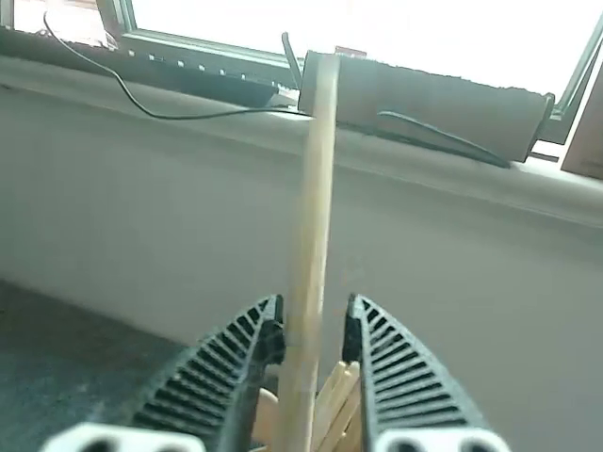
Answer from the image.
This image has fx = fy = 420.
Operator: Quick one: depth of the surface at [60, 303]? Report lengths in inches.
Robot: 20.3 in
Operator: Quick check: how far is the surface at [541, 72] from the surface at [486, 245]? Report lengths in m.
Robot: 0.323 m
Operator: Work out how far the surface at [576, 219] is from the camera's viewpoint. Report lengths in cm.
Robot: 30.3 cm
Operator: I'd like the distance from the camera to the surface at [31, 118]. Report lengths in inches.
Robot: 18.5 in
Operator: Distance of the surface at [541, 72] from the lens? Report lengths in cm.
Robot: 54.5 cm
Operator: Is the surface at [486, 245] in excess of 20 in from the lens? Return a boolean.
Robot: false
